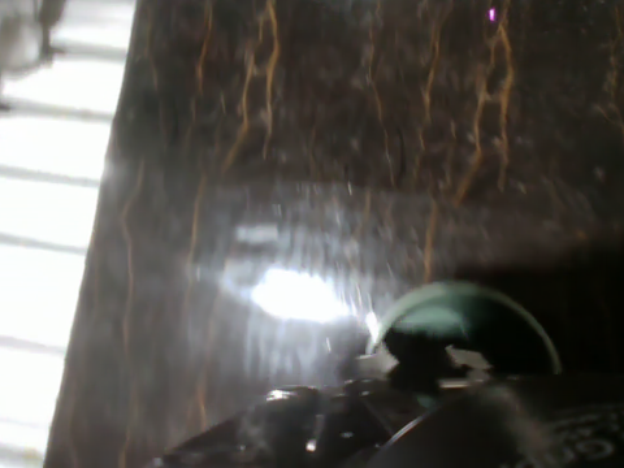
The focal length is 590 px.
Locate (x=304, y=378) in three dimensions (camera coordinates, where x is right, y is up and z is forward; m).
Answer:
(-0.004, -0.088, 0.357)

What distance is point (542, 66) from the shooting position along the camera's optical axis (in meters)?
0.362

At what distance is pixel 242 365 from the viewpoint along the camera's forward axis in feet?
1.185

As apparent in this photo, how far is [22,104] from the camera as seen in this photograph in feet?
1.305

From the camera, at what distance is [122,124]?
386 mm

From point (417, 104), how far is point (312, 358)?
0.170 meters

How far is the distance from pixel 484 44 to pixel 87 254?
282mm

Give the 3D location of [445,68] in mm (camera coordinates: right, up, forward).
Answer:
(83, 103, 368)

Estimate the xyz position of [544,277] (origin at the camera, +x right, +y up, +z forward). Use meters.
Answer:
(0.138, -0.026, 0.349)

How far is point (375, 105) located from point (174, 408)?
22.5 cm

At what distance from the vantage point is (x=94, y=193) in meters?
0.384

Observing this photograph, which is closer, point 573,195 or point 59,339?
point 573,195

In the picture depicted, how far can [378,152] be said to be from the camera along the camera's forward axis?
1.202 feet

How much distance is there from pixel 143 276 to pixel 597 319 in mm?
276

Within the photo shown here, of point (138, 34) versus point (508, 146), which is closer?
point (508, 146)

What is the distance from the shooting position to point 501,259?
353 millimetres

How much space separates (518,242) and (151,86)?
0.828 feet

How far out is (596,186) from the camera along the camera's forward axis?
351mm

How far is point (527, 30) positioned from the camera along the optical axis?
0.365 metres

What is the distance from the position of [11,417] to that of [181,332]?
123 millimetres

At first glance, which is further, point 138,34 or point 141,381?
point 138,34
